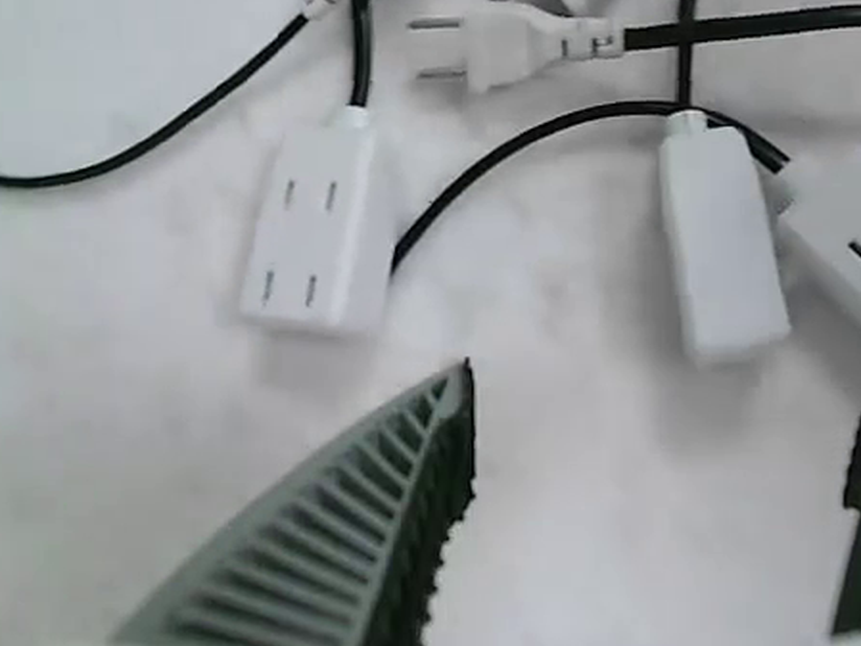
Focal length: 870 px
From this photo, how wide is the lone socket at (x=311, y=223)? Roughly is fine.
About 3cm.

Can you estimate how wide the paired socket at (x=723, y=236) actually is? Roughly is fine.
About 2cm.

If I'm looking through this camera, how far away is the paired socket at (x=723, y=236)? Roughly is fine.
About 18cm.

